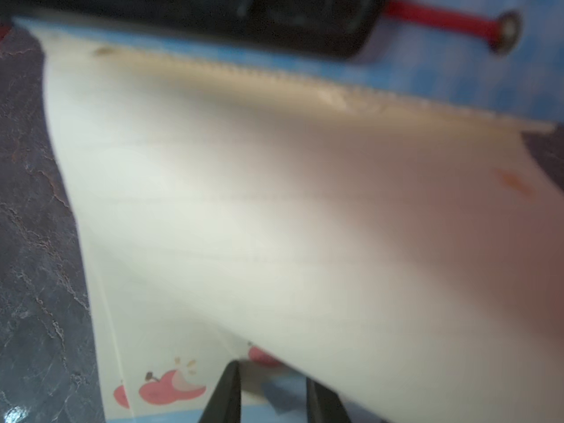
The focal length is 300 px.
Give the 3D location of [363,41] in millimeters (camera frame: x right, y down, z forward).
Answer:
(12, -22, 43)

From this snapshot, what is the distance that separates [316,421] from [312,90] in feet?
0.231

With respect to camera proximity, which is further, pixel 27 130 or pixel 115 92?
pixel 27 130

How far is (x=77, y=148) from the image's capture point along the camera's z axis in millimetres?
49

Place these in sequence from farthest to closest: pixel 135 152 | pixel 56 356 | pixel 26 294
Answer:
1. pixel 26 294
2. pixel 56 356
3. pixel 135 152

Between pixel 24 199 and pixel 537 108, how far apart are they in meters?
0.345

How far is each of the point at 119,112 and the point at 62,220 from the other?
24.6 cm

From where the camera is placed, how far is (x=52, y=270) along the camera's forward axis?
22.6 cm

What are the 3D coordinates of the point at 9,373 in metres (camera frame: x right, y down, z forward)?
(-0.201, 0.111, 0.211)

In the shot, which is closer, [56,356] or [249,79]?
[249,79]

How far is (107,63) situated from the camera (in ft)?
0.158

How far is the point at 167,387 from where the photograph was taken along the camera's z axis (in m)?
0.091

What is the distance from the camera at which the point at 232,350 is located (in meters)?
0.090

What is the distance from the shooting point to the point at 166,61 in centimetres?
4.9

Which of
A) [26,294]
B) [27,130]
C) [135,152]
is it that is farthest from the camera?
[27,130]

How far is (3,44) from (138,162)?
484 millimetres

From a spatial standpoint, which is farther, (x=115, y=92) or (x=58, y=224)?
(x=58, y=224)

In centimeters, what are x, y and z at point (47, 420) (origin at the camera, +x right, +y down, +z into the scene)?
(-15.5, 12.8, 19.1)

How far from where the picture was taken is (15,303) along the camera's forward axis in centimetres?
22.8

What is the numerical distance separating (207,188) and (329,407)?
0.060 metres

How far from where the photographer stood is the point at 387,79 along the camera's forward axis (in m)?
0.050

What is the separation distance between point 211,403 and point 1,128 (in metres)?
0.383

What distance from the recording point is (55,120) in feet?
0.162
